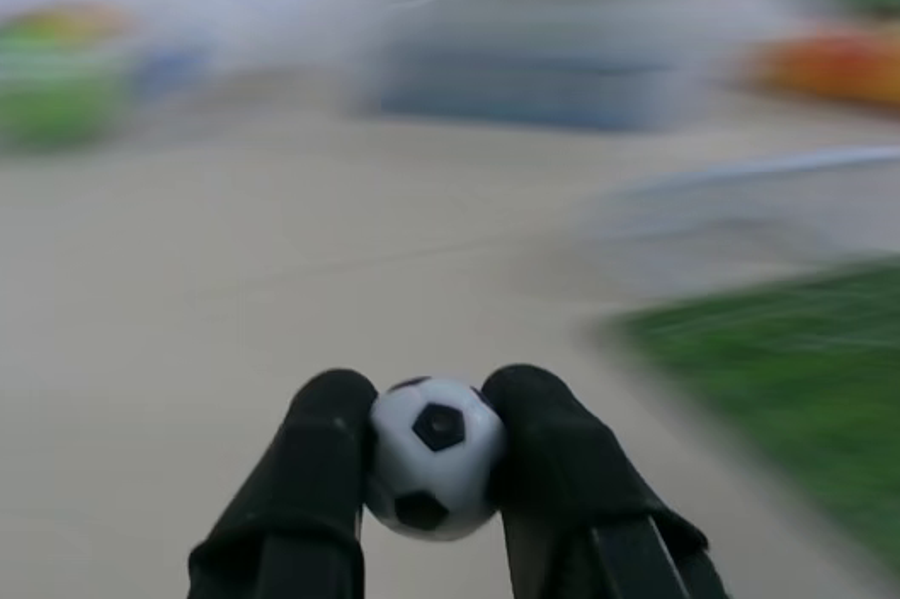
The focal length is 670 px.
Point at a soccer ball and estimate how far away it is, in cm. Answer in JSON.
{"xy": [439, 431], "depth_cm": 8.1}
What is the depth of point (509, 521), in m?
0.082
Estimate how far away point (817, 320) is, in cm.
26.8
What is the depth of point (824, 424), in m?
0.214
